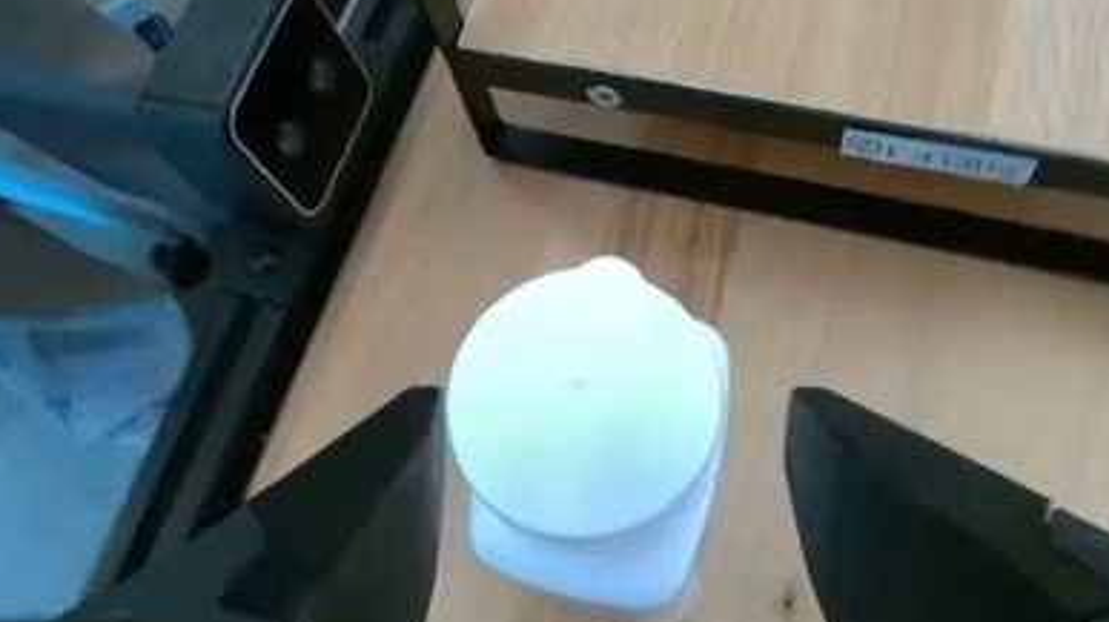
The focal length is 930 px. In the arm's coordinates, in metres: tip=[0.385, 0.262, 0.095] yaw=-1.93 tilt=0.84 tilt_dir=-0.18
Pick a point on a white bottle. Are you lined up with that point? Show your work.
White bottle: at (586, 405)
Where the gripper would land if it went straight down: (645, 470)
Gap right in the picture ≈ -0.008 m
Gap up in the picture ≈ 0.009 m
Picture right, in the arm's axes = (cos(yaw), sin(yaw)) = (cos(-1.93), sin(-1.93)) = (-0.352, -0.936)
Picture up, in the arm's axes = (-sin(yaw), cos(yaw)) = (0.936, -0.352)
Move = gap right × picture right + gap up × picture up = -0.008 × (-0.352, -0.936) + 0.009 × (0.936, -0.352) = (0.011, 0.004) m
New position = tip + move = (0.385, 0.262) + (0.011, 0.004) = (0.396, 0.266) m
Distance to move = √(0.011² + 0.004²) = 0.012 m
Lined up (within 0.02 m)? 0.012 < 0.02, so yes
